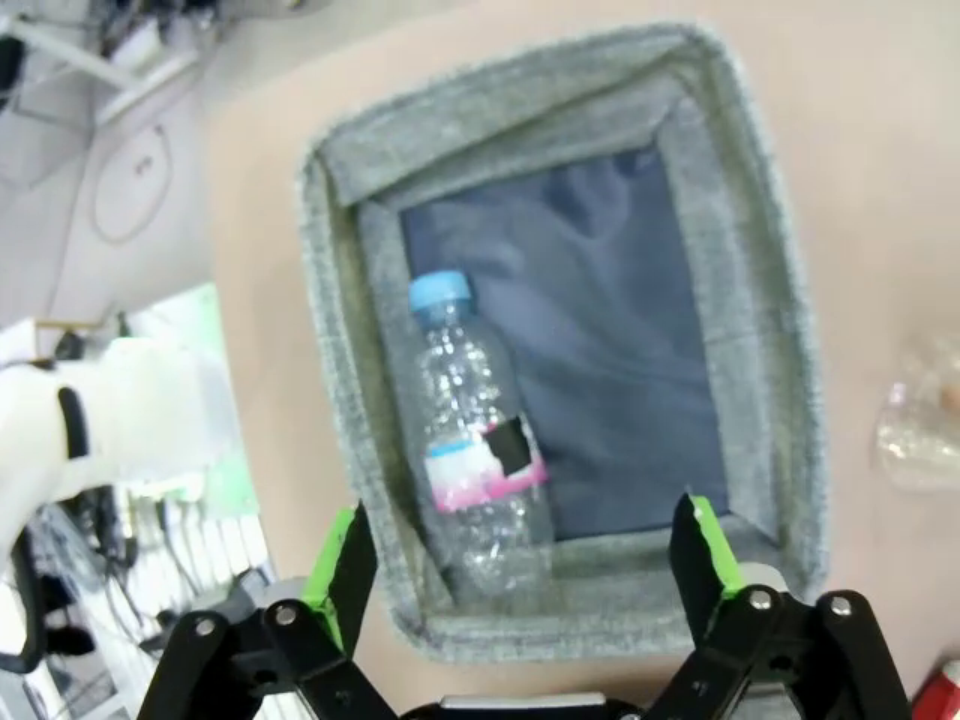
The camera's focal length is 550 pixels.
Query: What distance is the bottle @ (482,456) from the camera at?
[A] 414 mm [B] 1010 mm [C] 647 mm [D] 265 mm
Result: D
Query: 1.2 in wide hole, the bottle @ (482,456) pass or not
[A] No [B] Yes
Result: A
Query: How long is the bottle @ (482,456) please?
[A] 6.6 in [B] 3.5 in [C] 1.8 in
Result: A
